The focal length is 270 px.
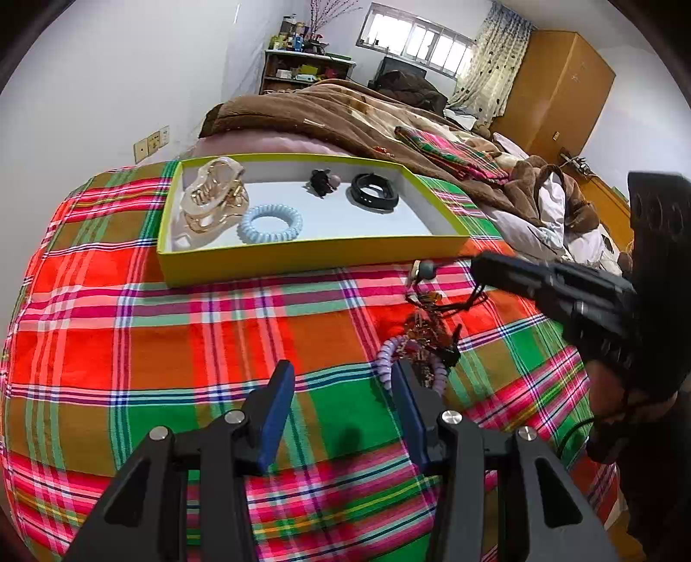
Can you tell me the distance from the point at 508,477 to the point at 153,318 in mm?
196

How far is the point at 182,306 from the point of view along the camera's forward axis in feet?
0.499

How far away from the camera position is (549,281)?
108mm

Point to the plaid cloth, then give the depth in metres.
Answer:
[173, 337], 0.138 metres

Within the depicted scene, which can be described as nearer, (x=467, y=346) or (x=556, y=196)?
(x=467, y=346)

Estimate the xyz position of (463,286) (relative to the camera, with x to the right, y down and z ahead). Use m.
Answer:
(0.120, -0.011, 0.243)

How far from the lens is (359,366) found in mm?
162

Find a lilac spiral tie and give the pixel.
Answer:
(387, 359)

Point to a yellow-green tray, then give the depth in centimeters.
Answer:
(302, 255), 18.3 centimeters

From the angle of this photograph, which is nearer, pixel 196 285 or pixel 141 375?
pixel 141 375

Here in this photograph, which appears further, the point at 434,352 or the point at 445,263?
the point at 445,263

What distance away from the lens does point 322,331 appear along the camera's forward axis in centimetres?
17.2

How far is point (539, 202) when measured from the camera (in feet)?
2.321

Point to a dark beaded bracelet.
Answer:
(428, 329)

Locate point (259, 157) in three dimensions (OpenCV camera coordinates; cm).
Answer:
(-8.9, -15.1, 24.9)

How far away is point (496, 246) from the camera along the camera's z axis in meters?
0.318

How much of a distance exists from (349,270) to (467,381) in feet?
0.415

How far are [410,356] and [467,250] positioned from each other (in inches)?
7.07

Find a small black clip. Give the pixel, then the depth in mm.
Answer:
(322, 182), 270 mm

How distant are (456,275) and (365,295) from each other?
0.110 metres

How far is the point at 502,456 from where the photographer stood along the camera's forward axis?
6.0 centimetres

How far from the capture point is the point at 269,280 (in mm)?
185

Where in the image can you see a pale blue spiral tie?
[270, 223]
